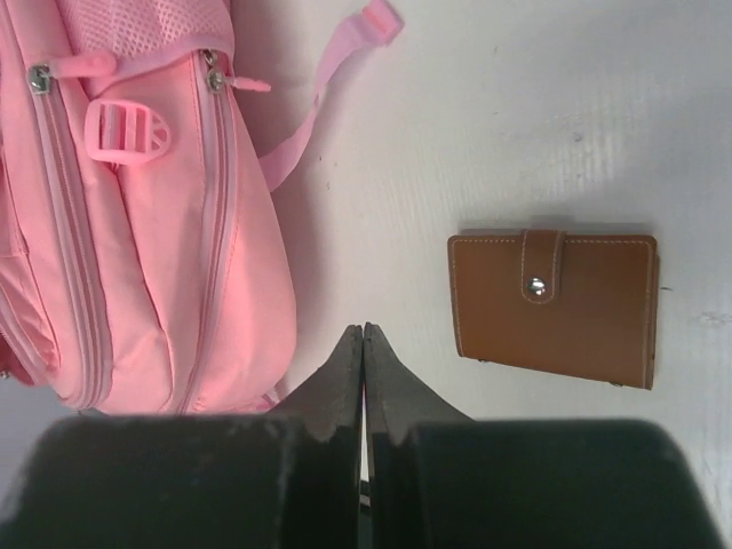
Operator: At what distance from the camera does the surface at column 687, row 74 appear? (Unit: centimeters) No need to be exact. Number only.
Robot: 19
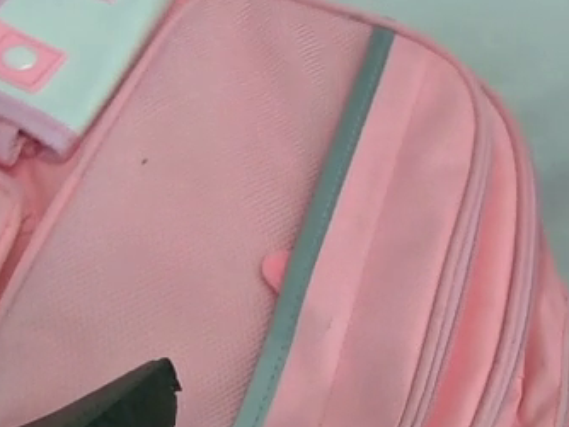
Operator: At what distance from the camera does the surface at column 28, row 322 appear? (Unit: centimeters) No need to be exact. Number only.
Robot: 23
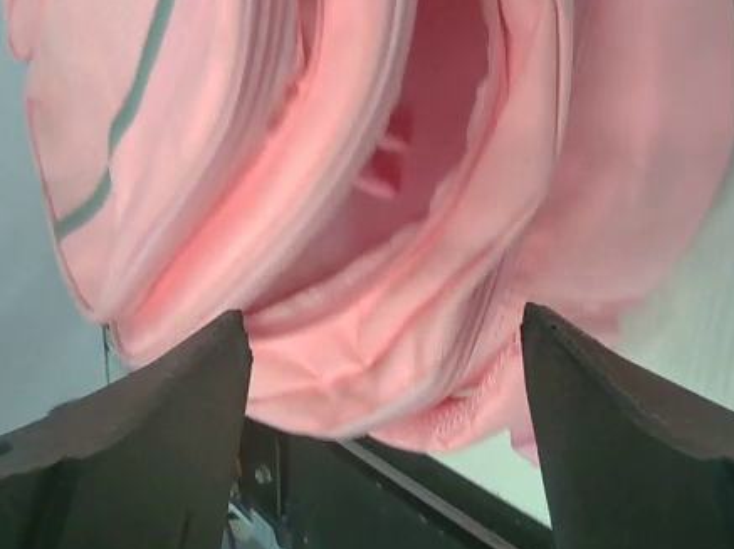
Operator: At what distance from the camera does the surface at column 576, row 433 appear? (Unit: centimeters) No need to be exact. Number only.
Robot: 10
